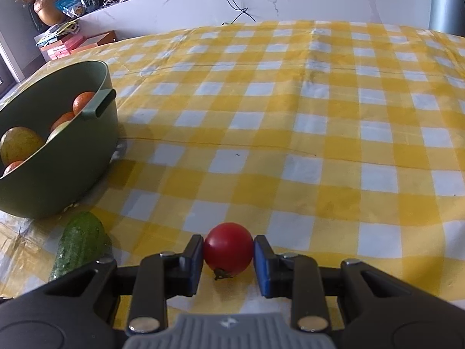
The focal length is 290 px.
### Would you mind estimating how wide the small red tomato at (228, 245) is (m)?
approx. 0.026 m

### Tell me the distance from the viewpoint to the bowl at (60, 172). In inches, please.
approx. 7.9 in

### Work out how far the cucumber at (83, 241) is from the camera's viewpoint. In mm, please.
approx. 175 mm

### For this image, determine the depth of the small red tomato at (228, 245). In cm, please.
approx. 13.5 cm

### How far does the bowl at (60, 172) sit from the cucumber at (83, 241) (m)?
approx. 0.064 m

